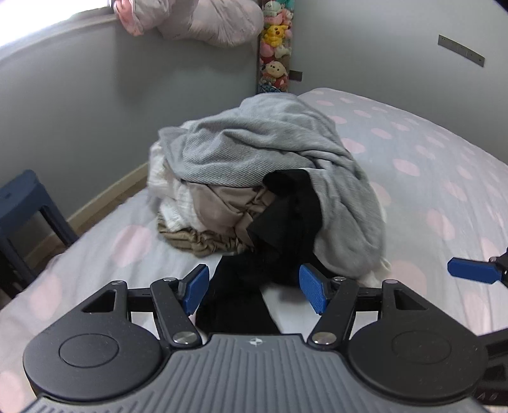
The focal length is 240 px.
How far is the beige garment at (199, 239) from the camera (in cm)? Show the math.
Actual span ≈ 3.3 cm
Edges: (195, 255), (202, 231)
Span in the image = √((202 − 195)² + (255 − 231)²) = 25 px
Depth = focal length × actual span ÷ span in the image = 240 × 3.3 ÷ 25 = 31.7 cm
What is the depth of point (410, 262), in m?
0.326
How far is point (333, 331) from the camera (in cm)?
6.1
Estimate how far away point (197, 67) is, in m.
1.232
